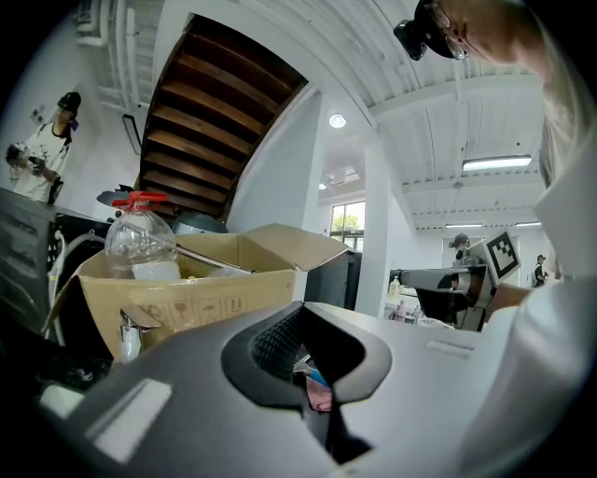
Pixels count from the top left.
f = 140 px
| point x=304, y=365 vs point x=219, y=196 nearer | Point x=304, y=365 |
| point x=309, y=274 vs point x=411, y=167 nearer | Point x=309, y=274 |
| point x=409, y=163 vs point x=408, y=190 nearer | Point x=409, y=163 |
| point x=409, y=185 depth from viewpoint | 2.27 m |
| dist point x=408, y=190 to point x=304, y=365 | 3.18 m |
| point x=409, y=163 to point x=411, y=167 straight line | 0.11 m |
